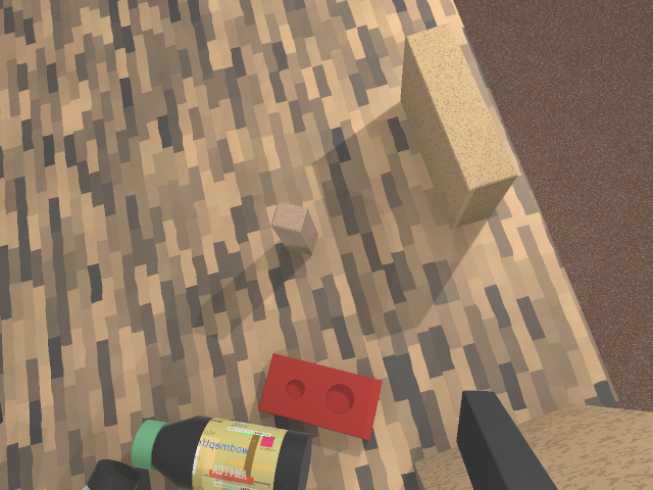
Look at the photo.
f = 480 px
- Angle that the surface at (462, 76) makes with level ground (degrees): 0°
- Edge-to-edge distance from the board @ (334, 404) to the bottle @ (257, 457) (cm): 0.8 centimetres
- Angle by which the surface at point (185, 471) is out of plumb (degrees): 70°
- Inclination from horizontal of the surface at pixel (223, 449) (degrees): 21°
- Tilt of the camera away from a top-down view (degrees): 17°
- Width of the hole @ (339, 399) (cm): 2.0 centimetres
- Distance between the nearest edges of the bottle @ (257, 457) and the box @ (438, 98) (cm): 17.7 centimetres
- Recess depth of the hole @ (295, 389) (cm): 0.3 centimetres
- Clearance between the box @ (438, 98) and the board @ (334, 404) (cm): 12.3 centimetres
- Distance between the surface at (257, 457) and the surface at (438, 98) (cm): 25.2 centimetres
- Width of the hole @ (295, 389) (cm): 1.3 centimetres
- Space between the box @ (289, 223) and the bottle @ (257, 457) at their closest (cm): 12.5 centimetres
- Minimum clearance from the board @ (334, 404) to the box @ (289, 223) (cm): 7.8 centimetres
